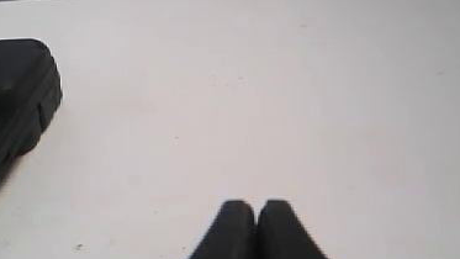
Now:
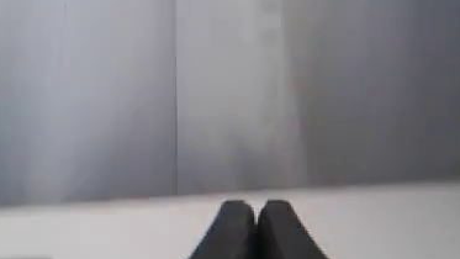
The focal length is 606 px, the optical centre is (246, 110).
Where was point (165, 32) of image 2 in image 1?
out of view
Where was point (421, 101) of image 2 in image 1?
out of view
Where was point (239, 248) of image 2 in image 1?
on the gripper
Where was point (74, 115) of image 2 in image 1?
out of view
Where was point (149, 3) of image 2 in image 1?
out of view
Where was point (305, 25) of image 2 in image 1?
out of view
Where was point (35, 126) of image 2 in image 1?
out of view
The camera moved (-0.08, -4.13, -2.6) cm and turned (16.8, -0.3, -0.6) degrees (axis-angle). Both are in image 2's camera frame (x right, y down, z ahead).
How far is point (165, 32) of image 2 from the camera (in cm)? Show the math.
In image 1: out of view, so can't triangulate
Depth by eye: about 79.6 cm
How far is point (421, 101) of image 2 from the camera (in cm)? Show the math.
In image 1: out of view, so can't triangulate
Depth by eye: about 84.8 cm
